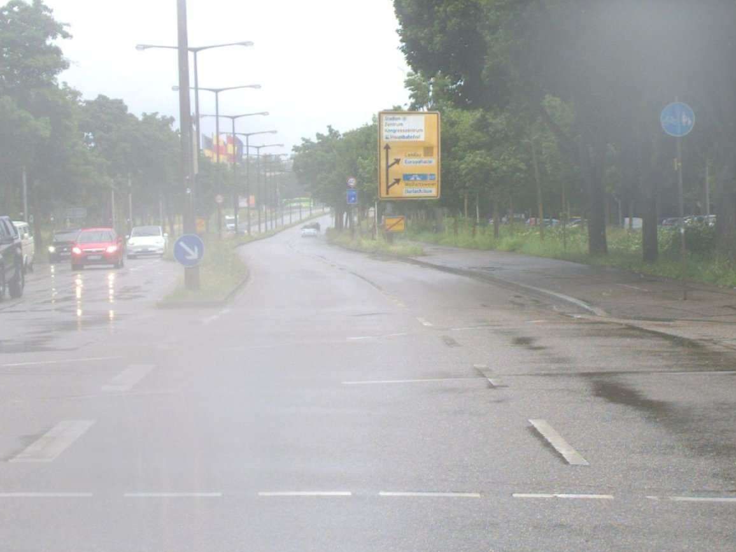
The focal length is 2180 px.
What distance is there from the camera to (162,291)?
130ft

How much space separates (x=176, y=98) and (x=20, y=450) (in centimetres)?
2551

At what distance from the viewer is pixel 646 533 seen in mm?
10654

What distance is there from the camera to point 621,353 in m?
23.2

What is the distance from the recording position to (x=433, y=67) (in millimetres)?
65969

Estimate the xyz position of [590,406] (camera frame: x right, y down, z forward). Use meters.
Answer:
(1.73, 1.01, 17.00)

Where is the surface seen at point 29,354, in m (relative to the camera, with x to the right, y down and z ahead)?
(-3.66, 0.85, 23.61)

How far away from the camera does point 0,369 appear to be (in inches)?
831

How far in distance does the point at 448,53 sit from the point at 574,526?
5539cm

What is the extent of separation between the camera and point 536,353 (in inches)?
921

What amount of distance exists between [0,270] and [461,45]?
2166 cm

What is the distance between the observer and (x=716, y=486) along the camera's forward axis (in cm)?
1230

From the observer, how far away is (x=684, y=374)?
19.9 metres

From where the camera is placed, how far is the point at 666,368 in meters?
21.0

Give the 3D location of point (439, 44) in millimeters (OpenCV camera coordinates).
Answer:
(2145, -6903, 65437)
